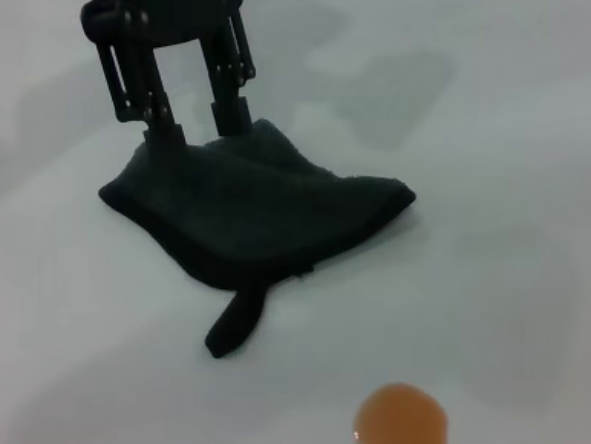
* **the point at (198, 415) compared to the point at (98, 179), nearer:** the point at (198, 415)
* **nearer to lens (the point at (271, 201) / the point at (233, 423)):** the point at (233, 423)
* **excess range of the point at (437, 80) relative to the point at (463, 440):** 17.5 centimetres
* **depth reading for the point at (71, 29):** 61.8 centimetres
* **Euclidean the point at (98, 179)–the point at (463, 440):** 24.5 centimetres
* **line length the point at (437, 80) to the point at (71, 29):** 24.5 centimetres
